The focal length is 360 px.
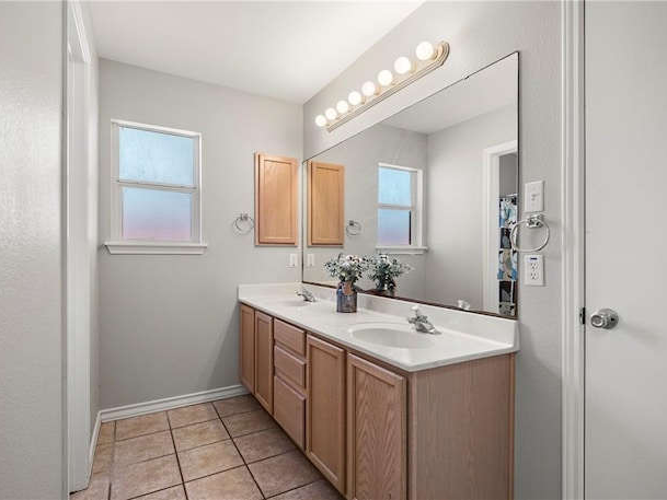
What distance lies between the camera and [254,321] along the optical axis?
2.53 m

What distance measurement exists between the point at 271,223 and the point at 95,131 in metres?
1.32

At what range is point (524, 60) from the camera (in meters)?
1.43

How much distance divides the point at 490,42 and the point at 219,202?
2.04 m

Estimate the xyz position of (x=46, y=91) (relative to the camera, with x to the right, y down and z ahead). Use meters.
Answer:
(-0.79, -0.43, 0.97)

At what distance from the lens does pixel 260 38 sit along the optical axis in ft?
7.18

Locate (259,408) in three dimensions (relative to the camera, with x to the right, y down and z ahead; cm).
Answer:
(-55, 117, 264)

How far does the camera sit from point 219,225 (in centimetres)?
277

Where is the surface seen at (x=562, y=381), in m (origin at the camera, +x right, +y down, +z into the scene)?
(0.83, 0.48, 1.31)

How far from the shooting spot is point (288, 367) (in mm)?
2011

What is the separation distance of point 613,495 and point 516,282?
75 centimetres

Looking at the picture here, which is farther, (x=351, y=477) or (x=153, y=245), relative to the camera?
(x=153, y=245)

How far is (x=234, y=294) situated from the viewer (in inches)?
112

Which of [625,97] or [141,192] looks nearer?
[625,97]

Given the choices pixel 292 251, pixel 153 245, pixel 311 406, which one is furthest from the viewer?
pixel 292 251

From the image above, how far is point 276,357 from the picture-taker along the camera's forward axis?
7.12 ft

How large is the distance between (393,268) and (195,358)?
1.68 m

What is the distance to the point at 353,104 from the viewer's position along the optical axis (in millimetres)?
2375

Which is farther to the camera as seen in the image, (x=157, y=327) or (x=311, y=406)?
(x=157, y=327)

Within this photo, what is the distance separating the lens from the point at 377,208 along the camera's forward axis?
2245 mm

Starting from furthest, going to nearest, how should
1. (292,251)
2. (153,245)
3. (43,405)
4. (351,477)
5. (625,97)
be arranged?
(292,251)
(153,245)
(351,477)
(625,97)
(43,405)

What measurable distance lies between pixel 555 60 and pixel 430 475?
155 centimetres

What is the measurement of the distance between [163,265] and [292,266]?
101cm
